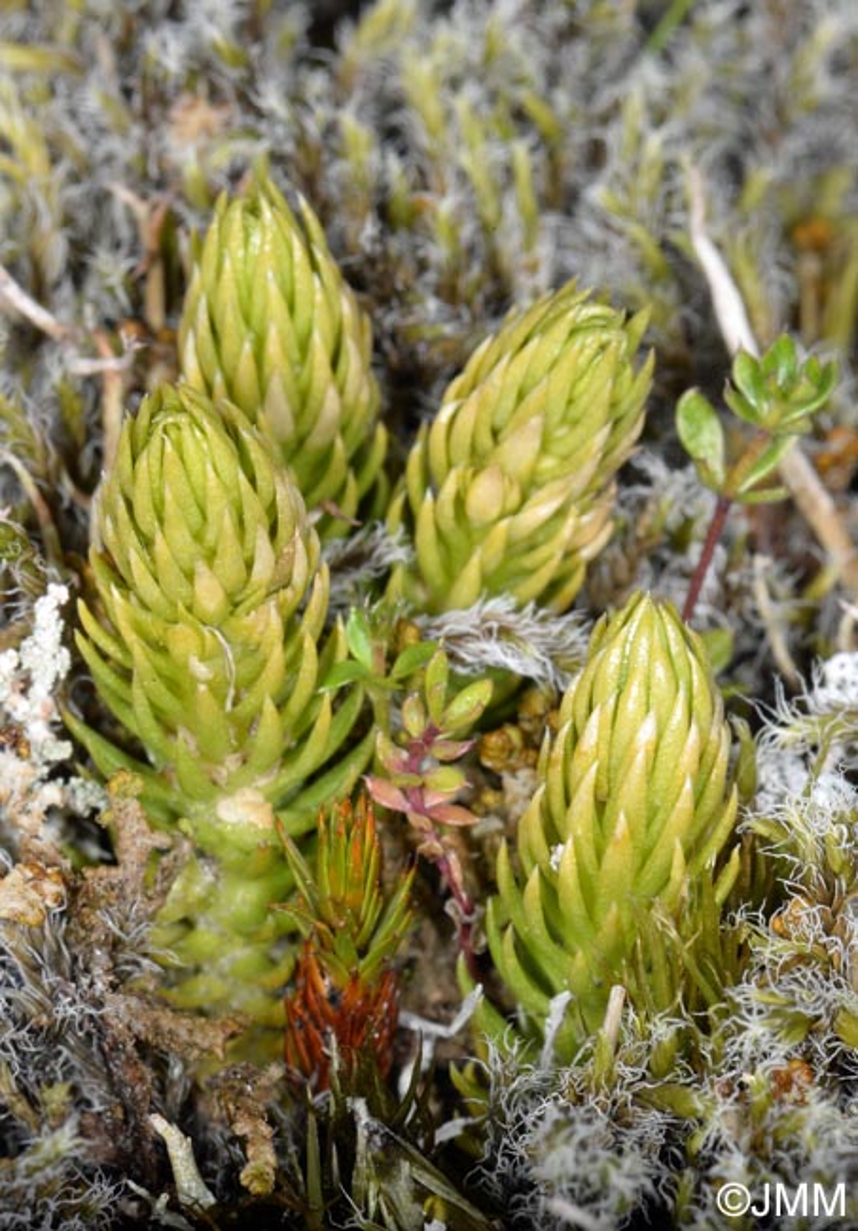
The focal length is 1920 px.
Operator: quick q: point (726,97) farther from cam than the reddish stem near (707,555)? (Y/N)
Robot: Y
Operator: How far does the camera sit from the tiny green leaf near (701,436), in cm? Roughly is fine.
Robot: I'd say 12 centimeters.
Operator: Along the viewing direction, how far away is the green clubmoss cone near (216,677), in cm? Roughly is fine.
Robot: The camera is 11 centimeters from the green clubmoss cone near (216,677).
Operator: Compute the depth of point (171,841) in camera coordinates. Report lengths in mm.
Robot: The camera is 111 millimeters from point (171,841).
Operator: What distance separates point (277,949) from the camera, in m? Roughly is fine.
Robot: I'd estimate 0.11 meters.
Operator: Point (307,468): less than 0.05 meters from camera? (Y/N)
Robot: N
